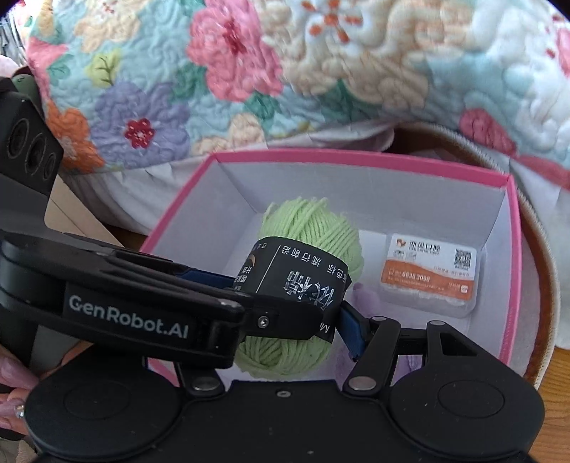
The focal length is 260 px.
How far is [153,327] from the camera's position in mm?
61

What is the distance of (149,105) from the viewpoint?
0.890ft

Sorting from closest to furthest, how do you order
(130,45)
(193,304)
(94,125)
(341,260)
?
(193,304) < (341,260) < (130,45) < (94,125)

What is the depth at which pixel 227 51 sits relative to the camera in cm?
22.3

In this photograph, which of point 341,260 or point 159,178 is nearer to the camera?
point 341,260

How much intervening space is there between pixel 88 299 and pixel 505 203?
0.722ft

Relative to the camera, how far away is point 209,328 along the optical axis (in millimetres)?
70

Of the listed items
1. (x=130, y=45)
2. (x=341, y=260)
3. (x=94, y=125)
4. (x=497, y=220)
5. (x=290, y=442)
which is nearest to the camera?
(x=290, y=442)

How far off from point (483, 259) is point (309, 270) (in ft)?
0.54

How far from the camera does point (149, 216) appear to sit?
39.1cm

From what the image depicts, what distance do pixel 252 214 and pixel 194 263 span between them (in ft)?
0.35

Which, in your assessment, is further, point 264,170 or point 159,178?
point 159,178

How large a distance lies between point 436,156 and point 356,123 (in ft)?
0.26

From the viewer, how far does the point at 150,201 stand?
1.229 feet

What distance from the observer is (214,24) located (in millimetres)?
201

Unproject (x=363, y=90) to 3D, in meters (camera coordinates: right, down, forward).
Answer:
(0.059, -0.114, 0.164)

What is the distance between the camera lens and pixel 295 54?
161mm

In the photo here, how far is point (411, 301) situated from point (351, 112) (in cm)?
16.8

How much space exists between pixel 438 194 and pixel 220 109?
0.25 metres

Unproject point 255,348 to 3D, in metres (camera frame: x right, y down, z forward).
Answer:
(-0.012, 0.046, 0.114)

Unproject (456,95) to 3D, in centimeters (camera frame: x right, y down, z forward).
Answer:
(10.4, -9.1, 11.5)

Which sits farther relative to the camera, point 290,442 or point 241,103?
point 241,103

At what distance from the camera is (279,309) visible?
0.10 metres
